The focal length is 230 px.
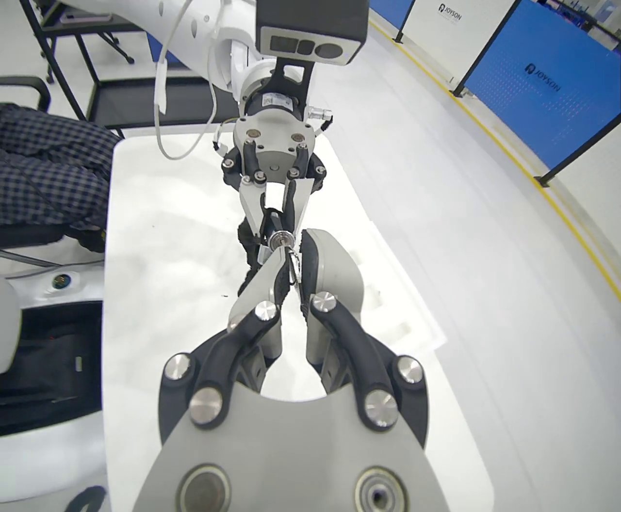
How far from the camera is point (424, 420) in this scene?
0.187ft

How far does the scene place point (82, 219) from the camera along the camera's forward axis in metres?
0.606

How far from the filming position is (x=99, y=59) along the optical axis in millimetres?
1605

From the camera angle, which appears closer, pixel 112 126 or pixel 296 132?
pixel 296 132

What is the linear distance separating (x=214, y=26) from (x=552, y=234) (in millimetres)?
2596

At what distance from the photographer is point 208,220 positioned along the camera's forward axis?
52.2cm

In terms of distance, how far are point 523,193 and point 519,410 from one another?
1785 mm

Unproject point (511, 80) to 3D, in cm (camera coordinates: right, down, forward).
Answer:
(200.9, -159.7, 200.2)

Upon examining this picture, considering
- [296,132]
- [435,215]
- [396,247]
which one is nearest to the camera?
[296,132]

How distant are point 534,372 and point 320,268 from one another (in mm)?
1751

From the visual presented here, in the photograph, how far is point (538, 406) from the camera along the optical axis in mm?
1037

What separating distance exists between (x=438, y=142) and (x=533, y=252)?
45.67 inches

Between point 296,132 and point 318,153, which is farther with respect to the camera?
point 318,153

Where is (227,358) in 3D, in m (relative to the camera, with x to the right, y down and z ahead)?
(-0.023, 0.034, 0.068)

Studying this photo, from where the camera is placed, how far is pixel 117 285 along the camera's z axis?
420 millimetres

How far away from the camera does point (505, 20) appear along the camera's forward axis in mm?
1852

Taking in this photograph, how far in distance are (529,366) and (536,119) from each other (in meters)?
2.197

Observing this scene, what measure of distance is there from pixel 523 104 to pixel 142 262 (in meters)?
3.167

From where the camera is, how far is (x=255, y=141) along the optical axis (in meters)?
0.201

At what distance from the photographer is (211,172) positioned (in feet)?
1.920

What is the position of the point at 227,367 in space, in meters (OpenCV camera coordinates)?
(-0.022, 0.035, 0.066)

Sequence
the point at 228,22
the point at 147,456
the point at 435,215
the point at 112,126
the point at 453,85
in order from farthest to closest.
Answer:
the point at 453,85 → the point at 435,215 → the point at 112,126 → the point at 147,456 → the point at 228,22

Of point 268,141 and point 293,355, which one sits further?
point 293,355
